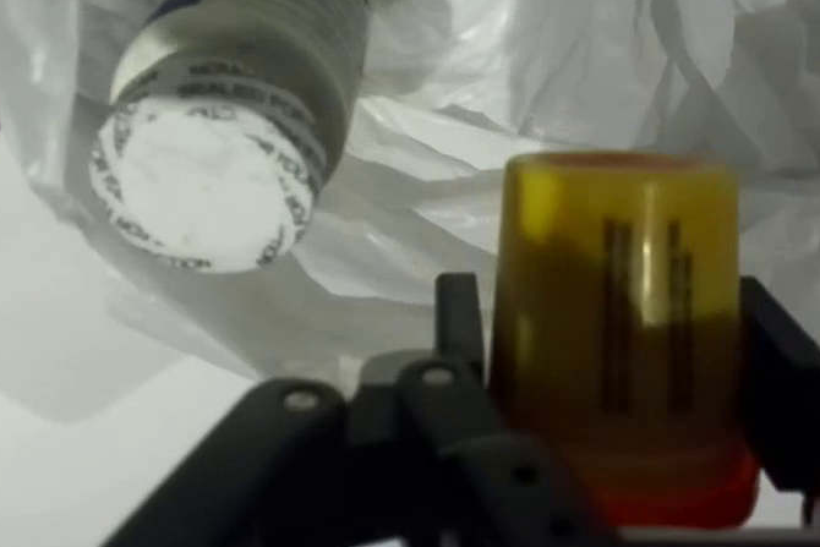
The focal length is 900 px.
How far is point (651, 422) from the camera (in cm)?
14.3
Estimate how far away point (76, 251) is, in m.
0.284
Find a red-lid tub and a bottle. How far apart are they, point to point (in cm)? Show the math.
Red-lid tub: pixel (616, 300), depth ≈ 14.5 cm
Bottle: pixel (247, 82), depth ≈ 15.3 cm
Gap across the image ≈ 7.1 cm
Depth gap = 15.3 − 14.5 = 0.8 cm
Straight-line distance = √(gap across the image² + depth gap²) = √(7.1² + 0.8²) = 7.1 cm
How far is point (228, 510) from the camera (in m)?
0.097
